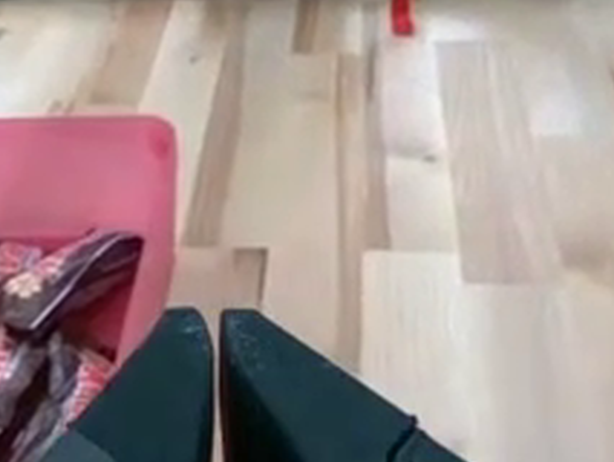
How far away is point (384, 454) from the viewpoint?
7.3 cm

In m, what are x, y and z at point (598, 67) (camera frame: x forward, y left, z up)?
(0.575, -0.164, 0.095)

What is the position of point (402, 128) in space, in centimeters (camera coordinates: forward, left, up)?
(53.1, -5.0, 5.7)

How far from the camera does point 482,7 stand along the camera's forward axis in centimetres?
63.7

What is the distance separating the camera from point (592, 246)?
45.5 centimetres

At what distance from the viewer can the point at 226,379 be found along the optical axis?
0.093 metres

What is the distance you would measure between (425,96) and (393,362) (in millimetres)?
205

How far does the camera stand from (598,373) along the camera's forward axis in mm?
398

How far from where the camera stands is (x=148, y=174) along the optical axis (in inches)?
17.25

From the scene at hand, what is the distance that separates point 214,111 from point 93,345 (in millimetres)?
208

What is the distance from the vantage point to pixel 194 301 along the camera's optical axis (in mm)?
428

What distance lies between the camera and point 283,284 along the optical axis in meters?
0.437

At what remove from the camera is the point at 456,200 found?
1.583 ft

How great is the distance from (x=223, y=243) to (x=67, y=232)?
79mm

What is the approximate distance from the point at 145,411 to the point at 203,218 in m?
0.402

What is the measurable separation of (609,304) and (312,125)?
187 millimetres

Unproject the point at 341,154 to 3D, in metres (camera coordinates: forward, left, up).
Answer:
(0.515, -0.016, 0.041)
